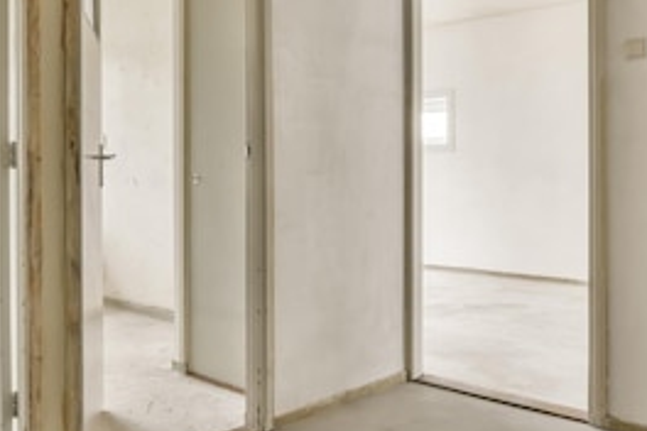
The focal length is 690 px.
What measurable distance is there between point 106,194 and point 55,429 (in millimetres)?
3733

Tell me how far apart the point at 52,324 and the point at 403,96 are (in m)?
2.23

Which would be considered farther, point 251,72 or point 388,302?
point 388,302

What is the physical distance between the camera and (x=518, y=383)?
3774 millimetres

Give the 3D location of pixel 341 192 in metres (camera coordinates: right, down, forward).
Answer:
(0.07, -0.11, 3.31)

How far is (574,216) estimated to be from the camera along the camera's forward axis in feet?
24.0

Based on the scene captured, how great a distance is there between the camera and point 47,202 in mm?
2117

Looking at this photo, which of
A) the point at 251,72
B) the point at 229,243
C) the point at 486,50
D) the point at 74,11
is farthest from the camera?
the point at 486,50

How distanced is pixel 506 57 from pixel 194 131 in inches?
196

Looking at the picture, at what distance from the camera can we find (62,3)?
6.97ft

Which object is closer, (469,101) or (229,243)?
(229,243)

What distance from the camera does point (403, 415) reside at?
10.6 feet

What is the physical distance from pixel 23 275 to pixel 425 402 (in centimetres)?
207

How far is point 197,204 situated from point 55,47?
5.46 ft

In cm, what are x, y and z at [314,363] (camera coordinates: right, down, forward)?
(-6, 67, 320)

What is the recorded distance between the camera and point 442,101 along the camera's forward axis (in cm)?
826

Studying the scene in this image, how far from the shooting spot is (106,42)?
5529 mm

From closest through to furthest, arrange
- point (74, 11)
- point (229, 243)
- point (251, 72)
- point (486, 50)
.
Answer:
1. point (74, 11)
2. point (251, 72)
3. point (229, 243)
4. point (486, 50)

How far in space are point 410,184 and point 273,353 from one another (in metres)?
1.25

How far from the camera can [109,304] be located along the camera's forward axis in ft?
18.5

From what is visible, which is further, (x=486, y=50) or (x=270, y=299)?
(x=486, y=50)

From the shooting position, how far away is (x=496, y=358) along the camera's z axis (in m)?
4.27

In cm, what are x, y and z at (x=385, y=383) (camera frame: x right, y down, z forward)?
(29, 84, 361)
